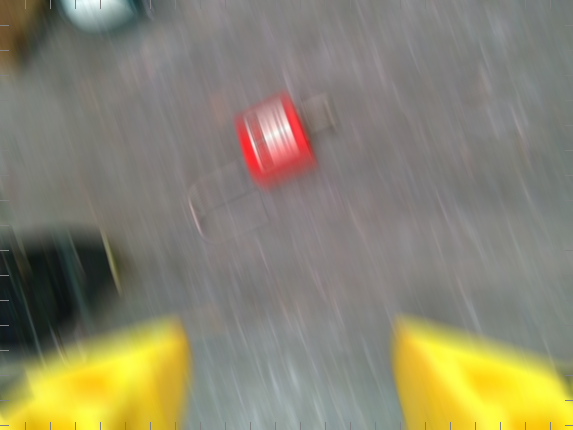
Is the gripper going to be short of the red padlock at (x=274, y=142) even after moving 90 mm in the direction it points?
Yes

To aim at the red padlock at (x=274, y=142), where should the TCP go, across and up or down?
11 mm to the left, 11 mm up

